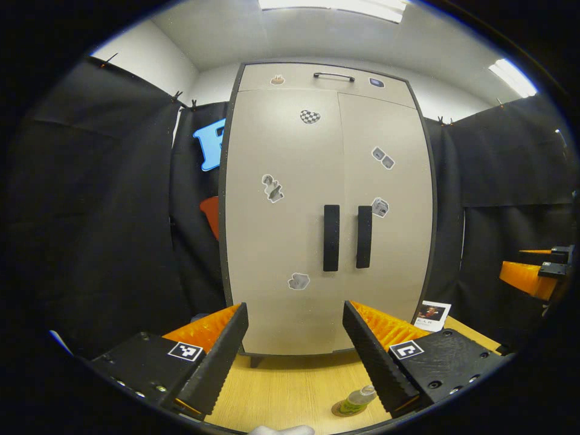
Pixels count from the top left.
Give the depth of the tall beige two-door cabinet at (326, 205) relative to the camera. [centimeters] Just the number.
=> 36.5
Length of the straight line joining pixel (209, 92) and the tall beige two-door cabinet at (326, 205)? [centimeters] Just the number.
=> 118.3
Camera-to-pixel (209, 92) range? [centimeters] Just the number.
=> 91.3
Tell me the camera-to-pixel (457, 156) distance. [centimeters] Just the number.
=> 90.5
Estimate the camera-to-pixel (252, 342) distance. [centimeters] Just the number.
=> 40.3
